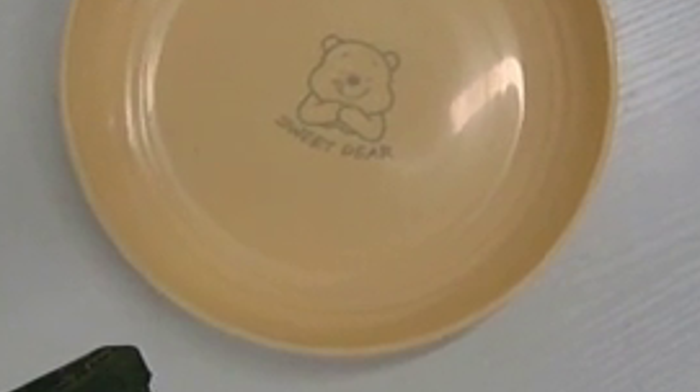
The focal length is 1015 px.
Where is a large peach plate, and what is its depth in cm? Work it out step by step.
Pixel: (339, 78)
Edge pixels: (63, 83), (613, 83)
Span in the image = 613 - 63 = 550 px
True span ≈ 19.9 cm
Distance from the camera = focal length * true span / span in the image = 1015 * 19.9 / 550 = 36.7 cm
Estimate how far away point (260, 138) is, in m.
0.381
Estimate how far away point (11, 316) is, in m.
0.378
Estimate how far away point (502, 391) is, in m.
0.387
